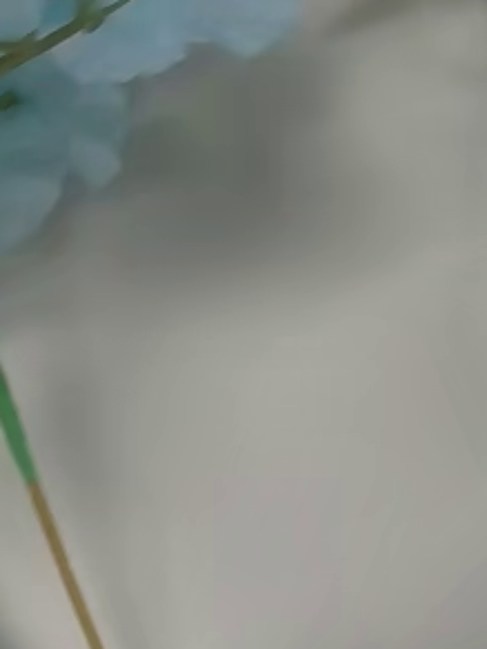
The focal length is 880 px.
How far from the camera would you say the surface at [103, 532] is, in cm? Tell me briefly.
The depth at the surface at [103, 532] is 23 cm.
If I drew a straight line from the surface at [436, 296] to the surface at [14, 507], how long would it be, in cm? Reply in plain English.
Straight-line distance, the surface at [436, 296] to the surface at [14, 507]: 13 cm.
How far is the surface at [276, 372] from where the picture was taken, in cm? Use a full sentence.
The z-distance from the camera to the surface at [276, 372] is 24 cm.
Please determine how far apart the surface at [276, 372] and the surface at [425, 218] are. [cm] Use a full sentence.
The surface at [276, 372] and the surface at [425, 218] are 6 cm apart.
